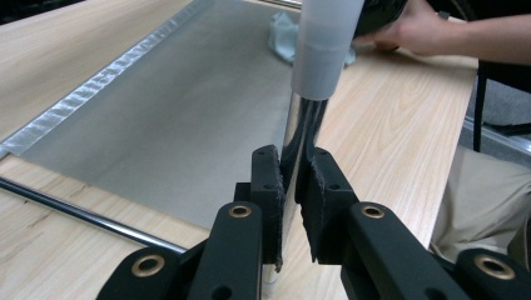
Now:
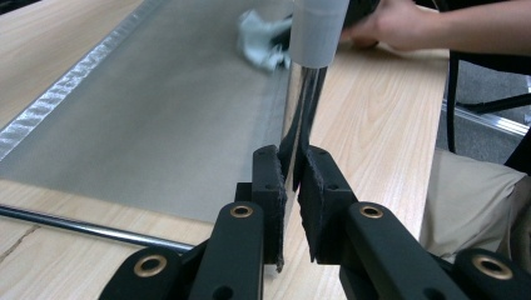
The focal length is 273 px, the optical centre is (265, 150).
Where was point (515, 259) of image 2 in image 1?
[530, 245]
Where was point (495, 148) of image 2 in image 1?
hidden
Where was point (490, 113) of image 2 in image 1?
[519, 135]
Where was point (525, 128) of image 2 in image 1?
out of view
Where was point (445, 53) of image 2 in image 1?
[473, 62]
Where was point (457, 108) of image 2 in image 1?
[484, 127]
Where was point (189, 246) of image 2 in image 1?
hidden
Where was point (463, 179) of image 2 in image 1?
[485, 174]
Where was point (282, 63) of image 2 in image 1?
hidden
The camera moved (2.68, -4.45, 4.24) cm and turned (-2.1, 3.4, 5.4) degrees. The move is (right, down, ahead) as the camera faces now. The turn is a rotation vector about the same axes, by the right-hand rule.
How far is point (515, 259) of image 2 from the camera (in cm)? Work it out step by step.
Same point in image 1: (530, 245)
Lens distortion: small
Corrected for the turn = (530, 245) rotated by (2.1, -3.4, -5.4) degrees = (504, 206)
Parallax in y = 206 - 259 = -53 px
Pixels from centre = 206 - 150 = 56 px
Depth = (focal length * move down - pixels from centre * move ahead) / parallax = (273 * (-4.45) - 56 * 4.24) / (-53) = (-1214.85 - 237.44) / (-53) = -1452.29 / (-53) = 27.4 cm
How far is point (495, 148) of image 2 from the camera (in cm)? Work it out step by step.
Same point in image 1: hidden, so can't triangulate
Depth by eye: about 115.3 cm
